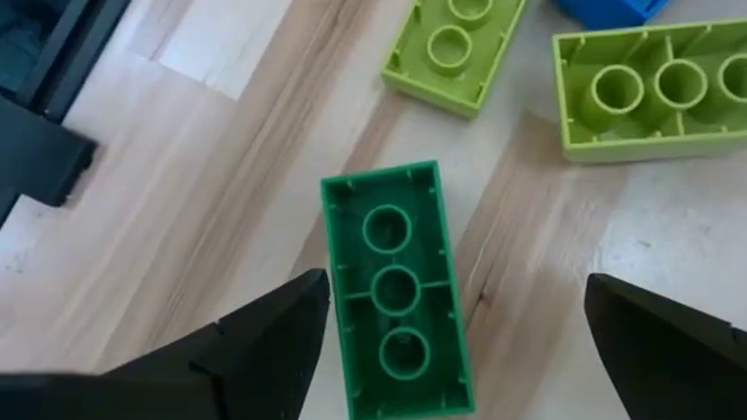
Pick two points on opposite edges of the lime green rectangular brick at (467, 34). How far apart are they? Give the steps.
True size ≈ 3.1 cm
Opposite edges: (411, 11), (504, 50)
Size in pixels = √((504 − 411)² + (50 − 11)²) = 101 px
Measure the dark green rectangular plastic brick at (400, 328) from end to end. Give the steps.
True size ≈ 6.3 cm
Opposite edges: (379, 170), (413, 419)
Size in pixels = √((413 − 379)² + (419 − 170)²) = 251 px
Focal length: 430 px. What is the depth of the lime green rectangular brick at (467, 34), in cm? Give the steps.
Distance = focal length × true size / size in pixels = 430 × 3.1 / 101 = 13.2 cm
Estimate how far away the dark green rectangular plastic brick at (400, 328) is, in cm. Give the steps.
Distance = focal length × true size / size in pixels = 430 × 6.3 / 251 = 10.8 cm
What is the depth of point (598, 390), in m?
0.12
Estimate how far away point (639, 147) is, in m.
0.11
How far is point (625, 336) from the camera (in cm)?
8.9
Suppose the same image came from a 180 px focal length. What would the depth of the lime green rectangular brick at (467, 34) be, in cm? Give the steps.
Distance = focal length × true size / size in pixels = 180 × 3.1 / 101 = 5.5 cm
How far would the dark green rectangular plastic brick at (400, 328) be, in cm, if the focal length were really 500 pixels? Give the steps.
Distance = focal length × true size / size in pixels = 500 × 6.3 / 251 = 12.5 cm
